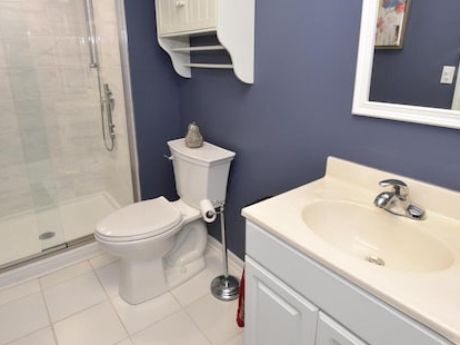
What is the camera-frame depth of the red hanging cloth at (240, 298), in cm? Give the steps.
Opposite edges: (242, 270), (240, 327)
Real size parallel to the image plane: about 29.8 cm
Apparent size = sqrt((242 - 240)^2 + (327 - 270)^2) = 57 px
Focal length: about 320 px
Distance from the camera = focal length * real size / apparent size = 320 * 29.8 / 57 = 167.3 cm
